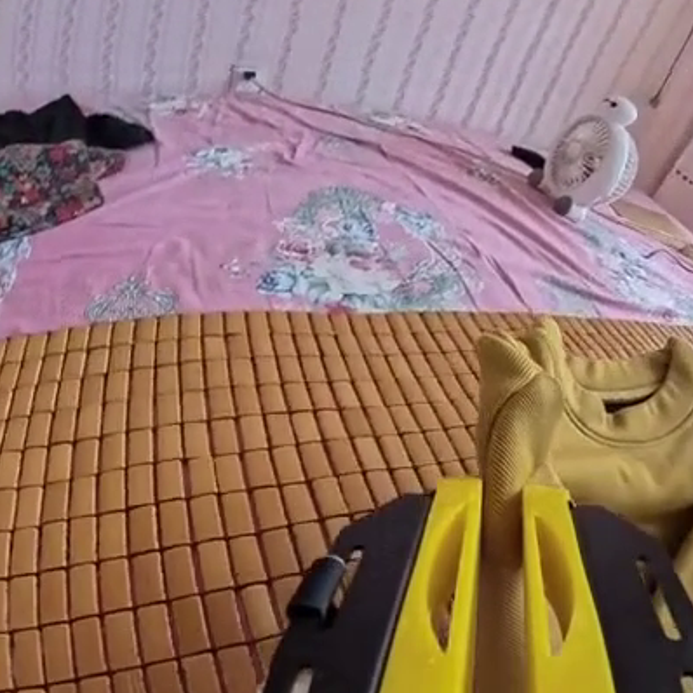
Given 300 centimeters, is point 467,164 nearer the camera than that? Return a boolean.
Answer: True
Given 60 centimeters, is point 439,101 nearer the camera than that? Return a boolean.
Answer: False
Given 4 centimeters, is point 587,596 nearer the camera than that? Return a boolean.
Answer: False
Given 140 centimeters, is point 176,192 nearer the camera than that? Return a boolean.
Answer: True
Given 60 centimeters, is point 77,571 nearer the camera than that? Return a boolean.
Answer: True
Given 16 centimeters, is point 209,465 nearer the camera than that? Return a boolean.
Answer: False
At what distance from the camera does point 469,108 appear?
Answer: Maybe 157.8 centimeters.
